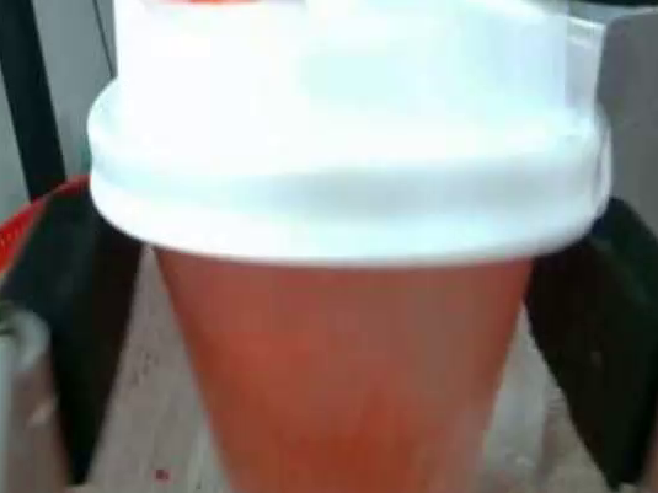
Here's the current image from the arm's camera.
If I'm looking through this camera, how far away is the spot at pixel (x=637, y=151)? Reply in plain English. Looking through the camera, the spot at pixel (x=637, y=151) is about 247 millimeters away.
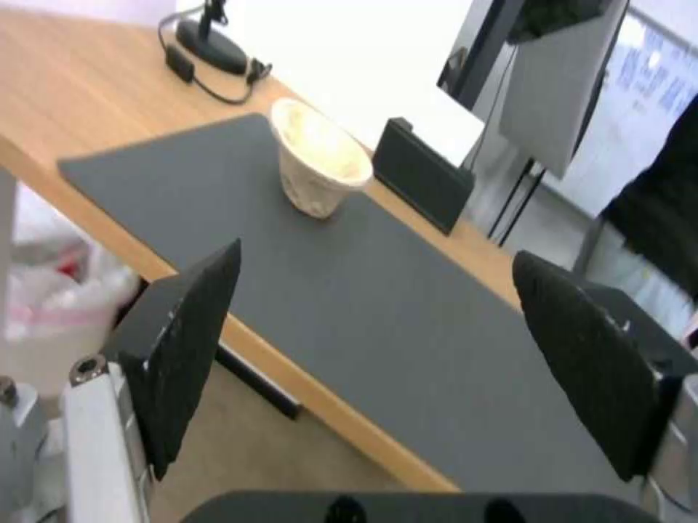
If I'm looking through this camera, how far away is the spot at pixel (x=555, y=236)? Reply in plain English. Looking through the camera, the spot at pixel (x=555, y=236) is about 2937 millimeters away.
